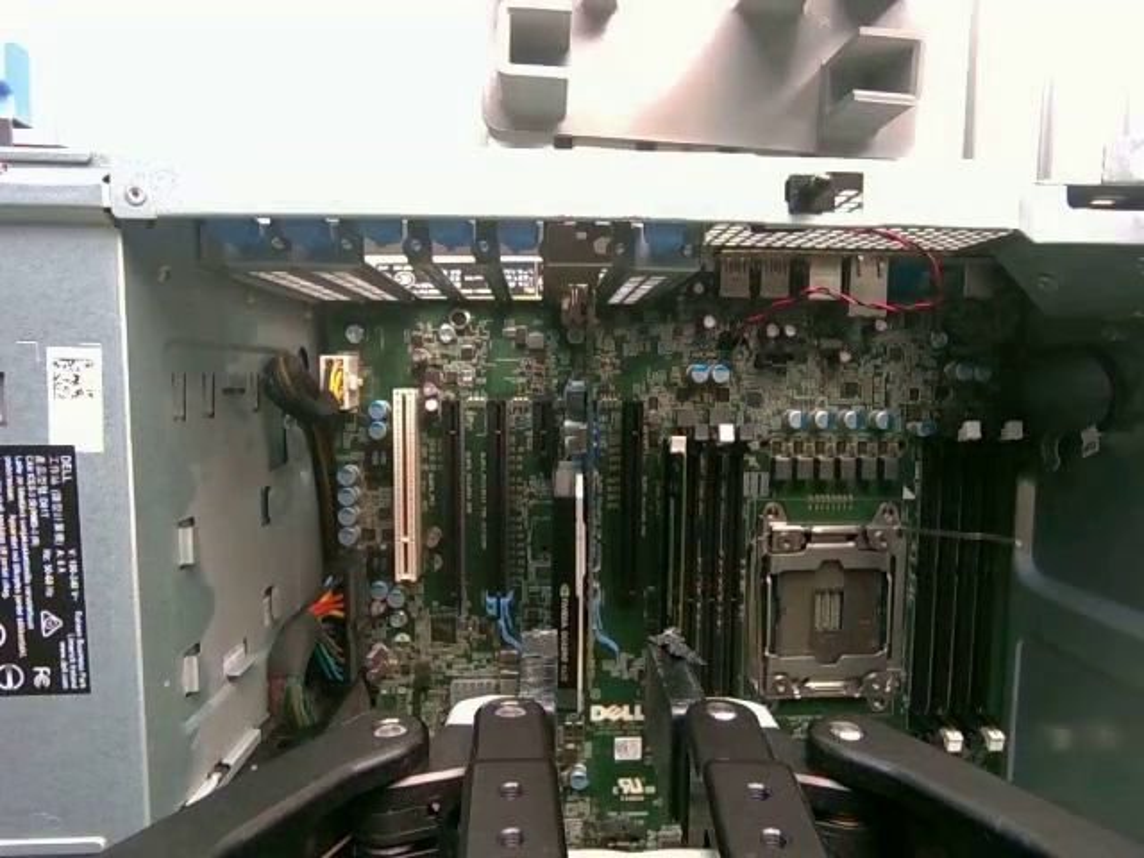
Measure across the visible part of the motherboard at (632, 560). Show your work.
Actual size: about 26.8 cm
Opposite edges: (369, 591), (934, 526)
Size in the image = sqrt((934 - 369)^2 + (591 - 526)^2) = 569 px
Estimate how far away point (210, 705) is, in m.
0.22
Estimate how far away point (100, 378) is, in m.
0.17
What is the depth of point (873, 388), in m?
0.33
